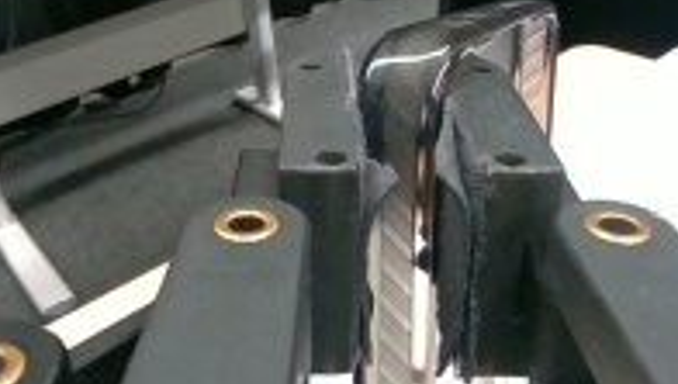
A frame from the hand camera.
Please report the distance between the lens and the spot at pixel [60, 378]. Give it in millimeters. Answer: 62 mm
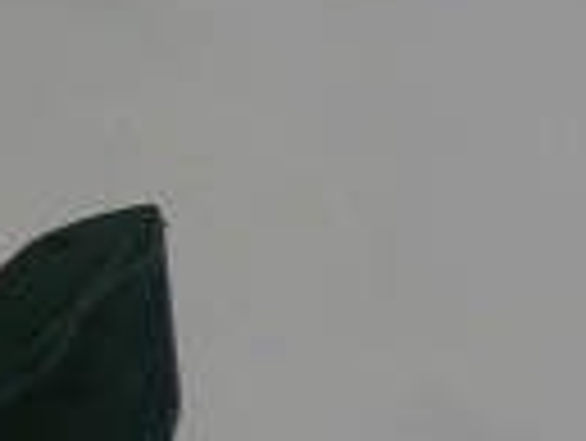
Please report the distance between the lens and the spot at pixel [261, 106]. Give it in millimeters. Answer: 299 mm
